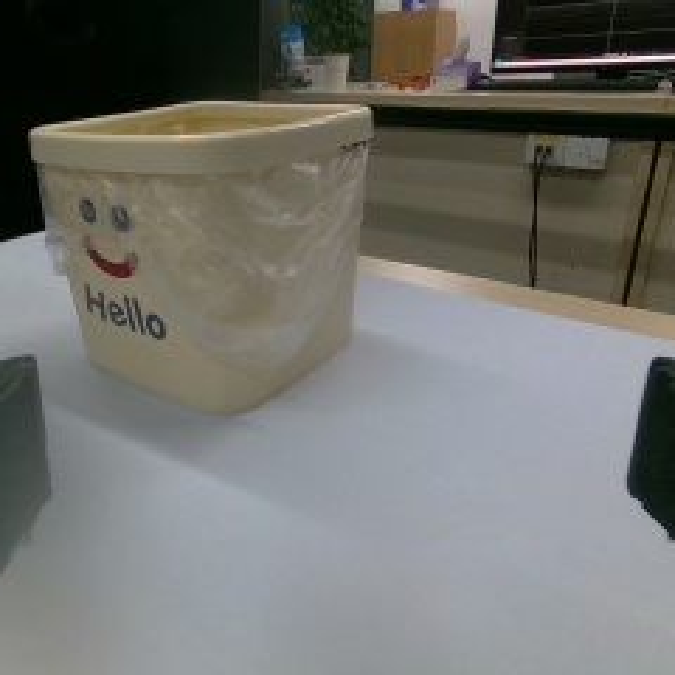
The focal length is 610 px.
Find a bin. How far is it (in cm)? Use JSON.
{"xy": [206, 282], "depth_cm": 30.0}
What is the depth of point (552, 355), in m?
0.385
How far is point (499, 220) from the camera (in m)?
1.538
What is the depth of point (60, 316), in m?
0.469
